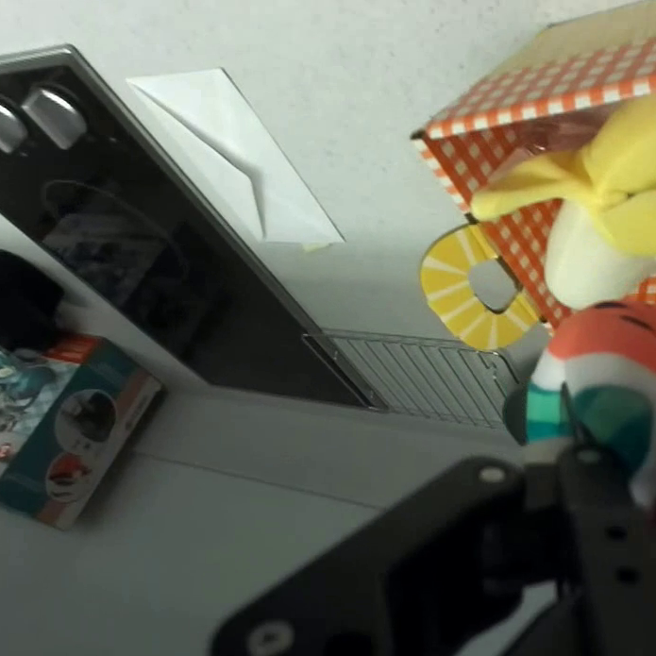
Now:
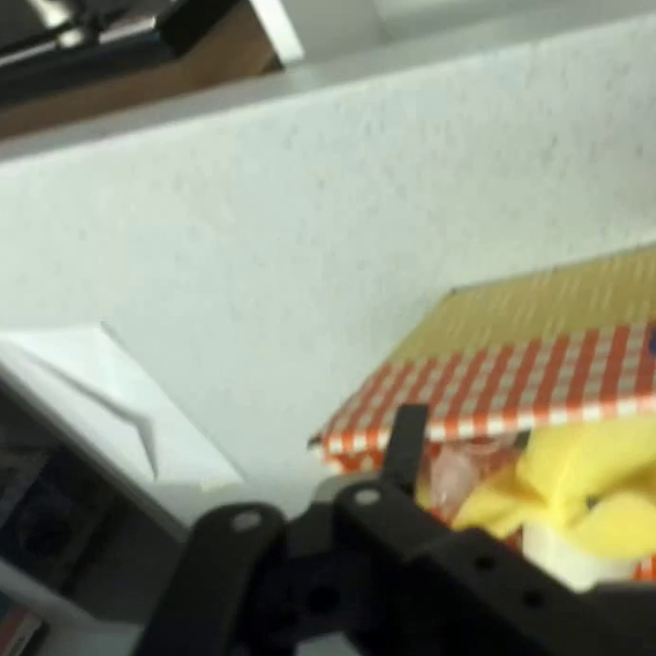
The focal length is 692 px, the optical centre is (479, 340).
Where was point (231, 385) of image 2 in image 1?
[335, 137]
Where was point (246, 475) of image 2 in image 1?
[344, 233]
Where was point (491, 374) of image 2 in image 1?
[582, 68]
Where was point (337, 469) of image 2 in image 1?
[435, 169]
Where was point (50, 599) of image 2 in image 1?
[170, 363]
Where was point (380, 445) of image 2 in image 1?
[476, 127]
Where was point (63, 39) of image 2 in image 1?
out of view
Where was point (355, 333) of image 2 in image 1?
[453, 77]
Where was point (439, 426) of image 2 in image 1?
[530, 107]
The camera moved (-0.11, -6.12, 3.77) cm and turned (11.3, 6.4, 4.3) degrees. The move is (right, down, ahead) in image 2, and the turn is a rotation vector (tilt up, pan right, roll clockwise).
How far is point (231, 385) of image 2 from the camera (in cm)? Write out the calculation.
Same point in image 1: (335, 137)
Lens distortion: small
With the camera's turn undone = (335, 137) rotated by (-11.3, -6.4, -4.3) degrees = (249, 289)
Parallax in y = 289 − 385 = -96 px
Pixels from centre = 289 − 340 = -51 px
Depth = (focal length × move down − pixels from centre × move ahead) ÷ parallax = (692 × (-6.12) − (-51) × 3.77) ÷ (-96) = (-4235.04 − (-192.27)) ÷ (-96) = -4042.77 ÷ (-96) = 42.1 cm
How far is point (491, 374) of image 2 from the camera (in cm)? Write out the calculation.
Same point in image 1: (582, 68)
Lens distortion: small
With the camera's turn undone = (582, 68) rotated by (-11.3, -6.4, -4.3) degrees = (486, 214)
Parallax in y = 214 − 374 = -160 px
Pixels from centre = 214 − 340 = -126 px
Depth = (focal length × move down − pixels from centre × move ahead) ÷ parallax = (692 × (-6.12) − (-126) × 3.77) ÷ (-160) = (-4235.04 − (-475.02)) ÷ (-160) = -3760.02 ÷ (-160) = 23.5 cm
